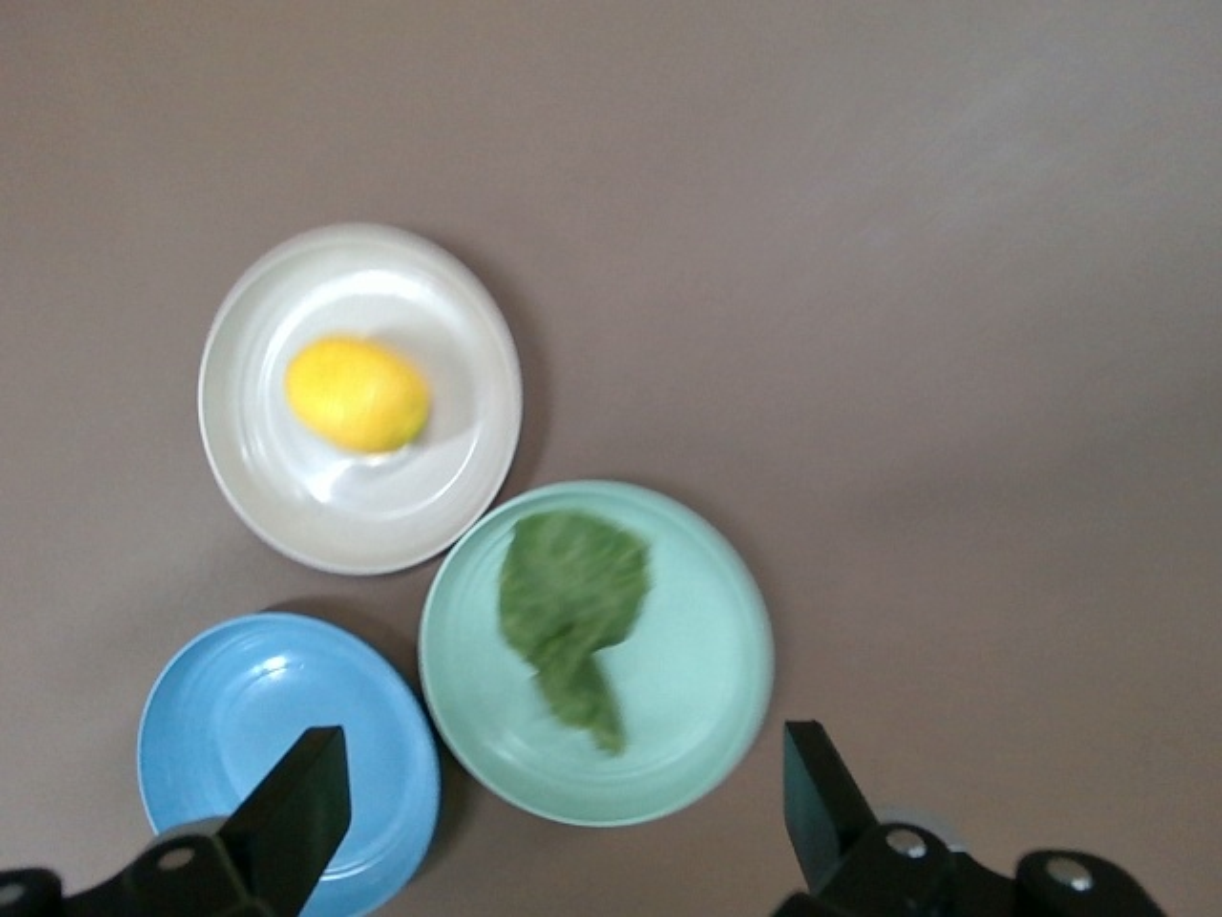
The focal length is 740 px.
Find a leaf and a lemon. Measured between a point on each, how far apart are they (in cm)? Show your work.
Leaf: pixel (575, 574), depth: about 41.7 cm
Lemon: pixel (363, 396), depth: about 38.8 cm
Offset in the image plane: about 14.7 cm
Depth offset = 41.7 - 38.8 = 2.9 cm
Straight-line distance = sqrt(offset in the image plane^2 + depth offset^2) = sqrt(14.7^2 + 2.9^2) = 15.0 cm
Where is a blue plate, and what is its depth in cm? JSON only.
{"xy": [264, 677], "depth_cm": 45.9}
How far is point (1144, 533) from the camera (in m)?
0.391
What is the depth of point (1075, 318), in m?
0.389
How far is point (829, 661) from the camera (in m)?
0.418
